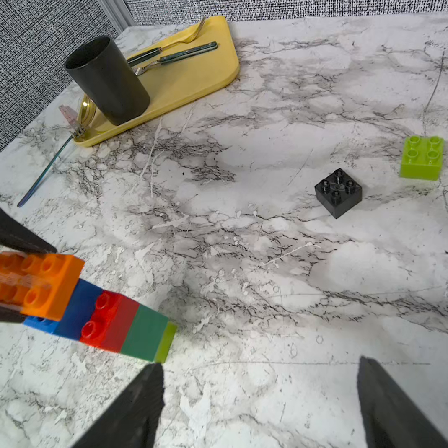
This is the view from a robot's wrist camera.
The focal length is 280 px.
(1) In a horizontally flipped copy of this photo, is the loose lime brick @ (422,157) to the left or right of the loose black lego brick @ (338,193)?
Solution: Left.
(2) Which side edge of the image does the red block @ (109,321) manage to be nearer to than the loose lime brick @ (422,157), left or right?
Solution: Left.
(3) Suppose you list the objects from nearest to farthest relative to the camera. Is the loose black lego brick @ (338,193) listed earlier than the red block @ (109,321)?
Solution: No.
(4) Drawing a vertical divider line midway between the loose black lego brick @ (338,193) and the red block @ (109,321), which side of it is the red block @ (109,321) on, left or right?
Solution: Left.
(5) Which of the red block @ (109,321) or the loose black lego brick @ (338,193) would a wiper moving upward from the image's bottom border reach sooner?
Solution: The red block.
